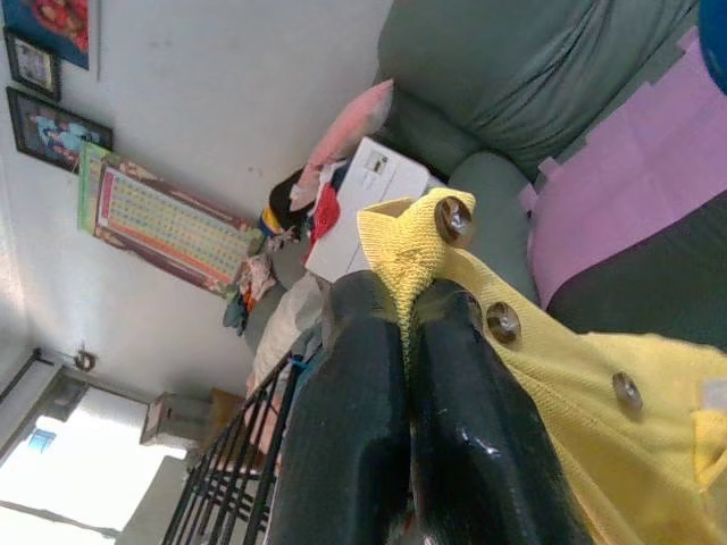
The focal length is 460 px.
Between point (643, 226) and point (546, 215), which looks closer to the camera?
point (643, 226)

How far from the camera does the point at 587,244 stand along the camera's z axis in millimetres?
813

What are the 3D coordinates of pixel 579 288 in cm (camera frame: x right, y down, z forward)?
(38.6, 2.7, 82.9)

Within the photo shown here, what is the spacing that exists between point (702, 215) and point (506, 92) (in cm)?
58.9

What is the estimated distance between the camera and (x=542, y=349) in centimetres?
11.0

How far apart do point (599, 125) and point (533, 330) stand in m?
1.04

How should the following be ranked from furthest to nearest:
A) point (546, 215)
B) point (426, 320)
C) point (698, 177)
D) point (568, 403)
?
point (546, 215)
point (698, 177)
point (568, 403)
point (426, 320)

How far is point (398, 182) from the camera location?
1.12 m

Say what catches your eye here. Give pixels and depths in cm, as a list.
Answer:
- brown button [456, 219]: 9.2 cm

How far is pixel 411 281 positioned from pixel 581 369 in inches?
2.23

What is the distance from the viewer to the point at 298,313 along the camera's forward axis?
1.28 meters

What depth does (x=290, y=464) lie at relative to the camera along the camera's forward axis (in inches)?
2.44

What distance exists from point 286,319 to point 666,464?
49.43 inches

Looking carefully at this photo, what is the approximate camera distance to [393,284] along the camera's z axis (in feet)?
0.30

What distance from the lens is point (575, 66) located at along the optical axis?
103.6cm

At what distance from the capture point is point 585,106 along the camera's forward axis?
3.495ft

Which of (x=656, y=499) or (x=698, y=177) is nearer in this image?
(x=656, y=499)

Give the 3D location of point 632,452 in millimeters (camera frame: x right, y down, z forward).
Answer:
(66, 44, 113)
